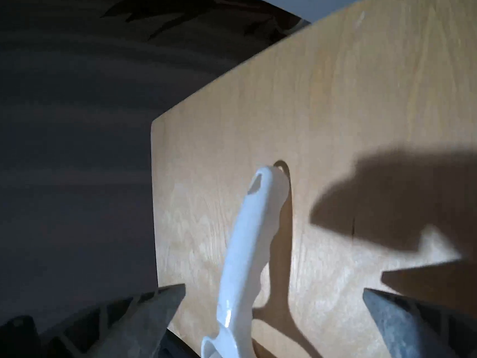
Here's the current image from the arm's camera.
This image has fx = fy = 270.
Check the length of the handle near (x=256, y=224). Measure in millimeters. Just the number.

104

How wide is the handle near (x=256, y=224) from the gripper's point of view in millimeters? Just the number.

27

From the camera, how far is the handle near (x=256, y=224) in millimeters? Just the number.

164

